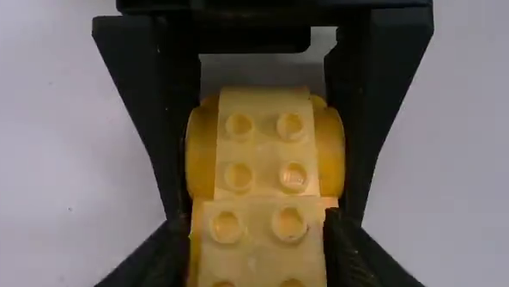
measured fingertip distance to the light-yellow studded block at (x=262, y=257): 0.013 metres
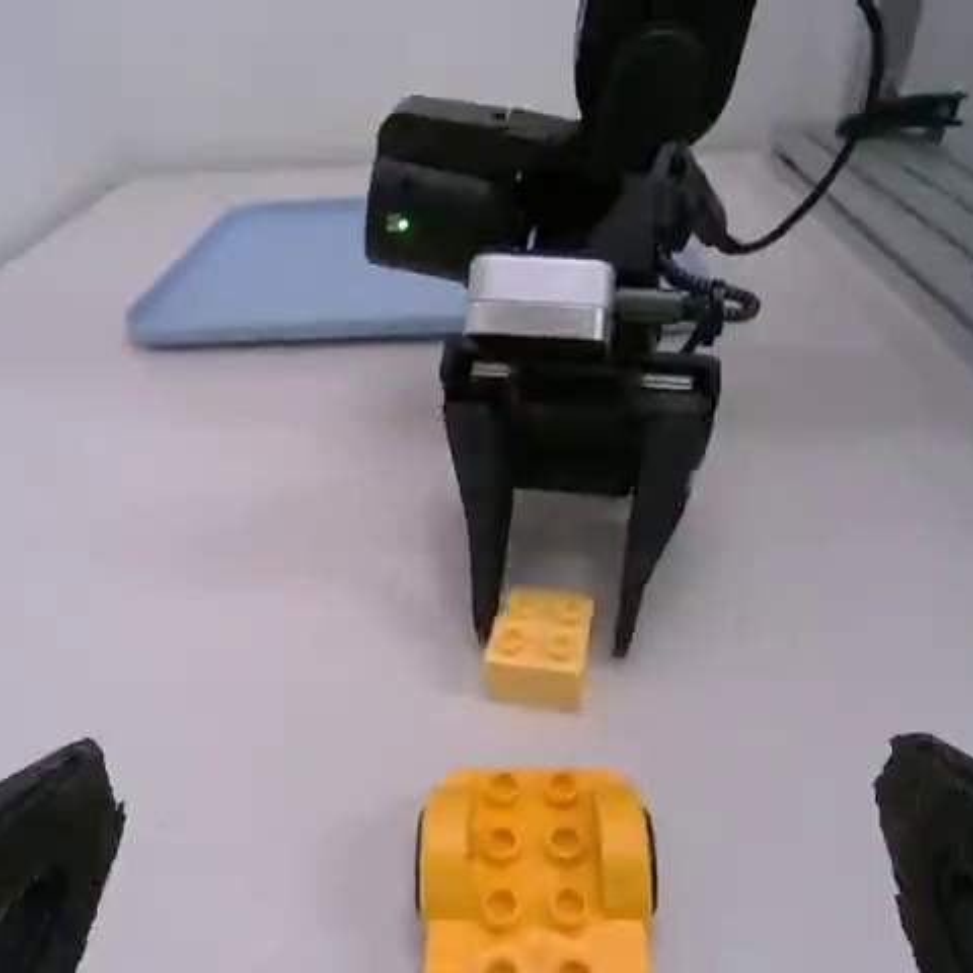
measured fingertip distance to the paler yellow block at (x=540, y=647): 0.162 metres
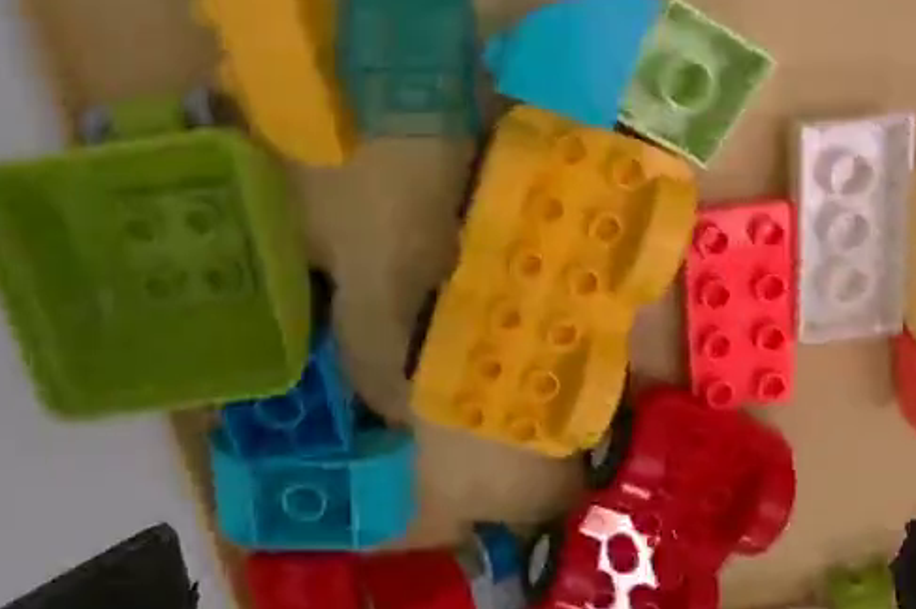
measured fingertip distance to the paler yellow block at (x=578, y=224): 0.114 metres
